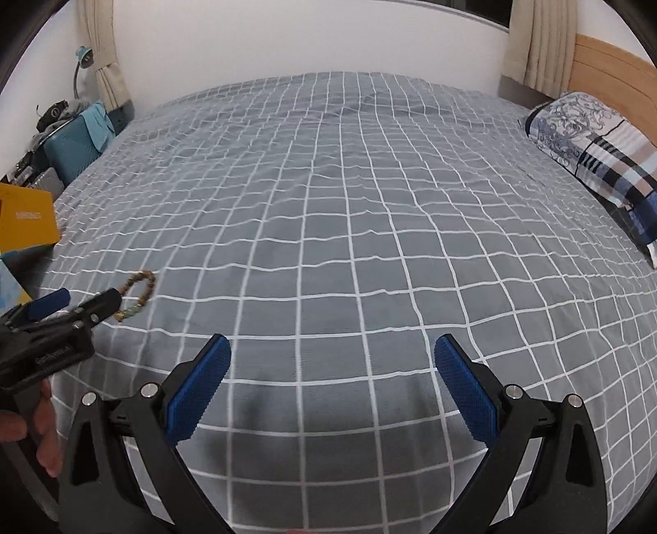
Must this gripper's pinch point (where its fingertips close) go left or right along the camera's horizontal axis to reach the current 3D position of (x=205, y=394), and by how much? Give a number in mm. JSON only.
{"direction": "left", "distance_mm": 52}

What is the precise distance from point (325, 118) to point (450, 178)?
1.249 feet

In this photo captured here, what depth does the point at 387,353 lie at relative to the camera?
0.573 feet

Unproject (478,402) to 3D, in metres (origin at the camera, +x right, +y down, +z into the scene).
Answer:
(0.048, 0.046, 0.067)

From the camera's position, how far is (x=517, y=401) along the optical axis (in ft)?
0.188

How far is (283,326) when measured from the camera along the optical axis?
0.621ft

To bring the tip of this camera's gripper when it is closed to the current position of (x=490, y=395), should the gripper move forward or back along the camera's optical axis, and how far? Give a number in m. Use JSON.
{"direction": "back", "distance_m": 0.065}

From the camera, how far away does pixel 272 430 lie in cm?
13.8

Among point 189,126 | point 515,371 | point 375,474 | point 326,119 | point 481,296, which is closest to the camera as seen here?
point 375,474

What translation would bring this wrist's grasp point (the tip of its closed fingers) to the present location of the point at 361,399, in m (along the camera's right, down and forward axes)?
(0.017, 0.052, 0.024)

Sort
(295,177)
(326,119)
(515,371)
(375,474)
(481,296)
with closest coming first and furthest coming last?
(375,474) → (515,371) → (481,296) → (295,177) → (326,119)

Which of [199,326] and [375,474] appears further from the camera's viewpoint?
[199,326]

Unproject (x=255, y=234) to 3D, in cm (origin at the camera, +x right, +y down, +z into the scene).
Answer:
(-8.6, -3.6, 26.0)

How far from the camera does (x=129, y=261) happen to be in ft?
0.776

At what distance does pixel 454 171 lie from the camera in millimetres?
384

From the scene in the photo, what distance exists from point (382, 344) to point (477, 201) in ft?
0.857

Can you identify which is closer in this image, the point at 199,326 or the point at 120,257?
the point at 199,326

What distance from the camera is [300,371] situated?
0.166m

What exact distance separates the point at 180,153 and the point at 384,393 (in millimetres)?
639

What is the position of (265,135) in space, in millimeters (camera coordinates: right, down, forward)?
(-159, -301, 507)

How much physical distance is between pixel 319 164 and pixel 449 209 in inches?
8.50

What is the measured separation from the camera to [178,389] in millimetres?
65

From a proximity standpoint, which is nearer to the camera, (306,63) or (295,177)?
(295,177)

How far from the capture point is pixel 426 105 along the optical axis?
24.19 inches

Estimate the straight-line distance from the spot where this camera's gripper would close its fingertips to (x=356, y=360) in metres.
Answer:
0.053

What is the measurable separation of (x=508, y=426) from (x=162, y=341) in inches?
9.16

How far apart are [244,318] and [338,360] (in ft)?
0.270
